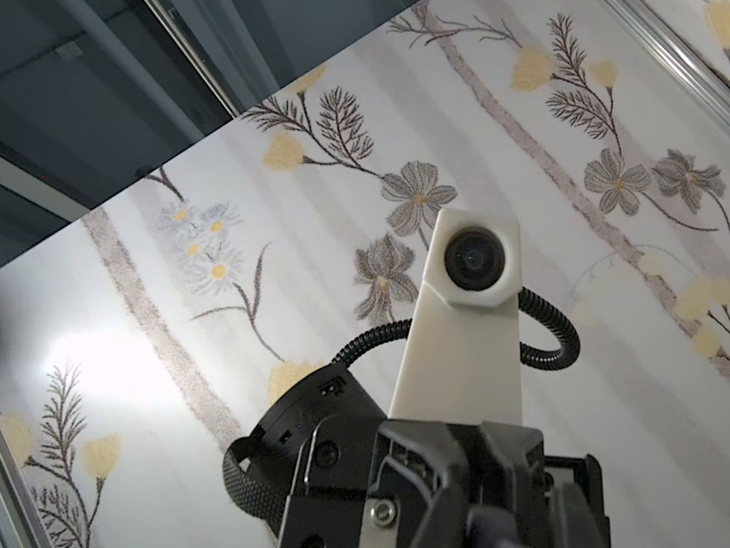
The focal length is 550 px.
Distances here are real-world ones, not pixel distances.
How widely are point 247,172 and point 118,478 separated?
0.39 metres

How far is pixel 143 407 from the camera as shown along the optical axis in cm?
81.3

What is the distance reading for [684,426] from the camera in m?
0.66

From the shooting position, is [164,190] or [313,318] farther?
[164,190]

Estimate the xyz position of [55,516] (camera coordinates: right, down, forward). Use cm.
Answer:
(-34.4, 25.7, 80.1)

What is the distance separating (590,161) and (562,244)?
0.13 meters

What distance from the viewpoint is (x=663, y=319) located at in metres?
0.69

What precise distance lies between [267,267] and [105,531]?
0.33 m

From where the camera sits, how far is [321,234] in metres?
0.82

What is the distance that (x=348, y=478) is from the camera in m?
0.19

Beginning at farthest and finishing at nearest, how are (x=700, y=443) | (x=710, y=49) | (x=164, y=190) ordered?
(x=164, y=190), (x=710, y=49), (x=700, y=443)

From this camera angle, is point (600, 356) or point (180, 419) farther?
point (180, 419)

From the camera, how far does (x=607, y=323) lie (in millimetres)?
708

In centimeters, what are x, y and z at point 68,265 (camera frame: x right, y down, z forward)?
(-38.5, -2.0, 88.8)

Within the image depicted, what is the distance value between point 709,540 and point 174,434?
66.7 centimetres

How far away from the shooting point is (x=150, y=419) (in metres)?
0.81

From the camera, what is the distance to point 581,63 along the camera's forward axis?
0.80 m

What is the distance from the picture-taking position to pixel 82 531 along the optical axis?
0.79 m

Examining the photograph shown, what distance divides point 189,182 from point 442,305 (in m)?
0.76

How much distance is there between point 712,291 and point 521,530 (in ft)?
2.48

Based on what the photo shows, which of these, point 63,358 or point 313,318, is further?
point 63,358

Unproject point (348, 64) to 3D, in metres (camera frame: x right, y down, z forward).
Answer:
(-0.019, -0.312, 0.887)

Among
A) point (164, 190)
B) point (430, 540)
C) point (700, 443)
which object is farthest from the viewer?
point (164, 190)
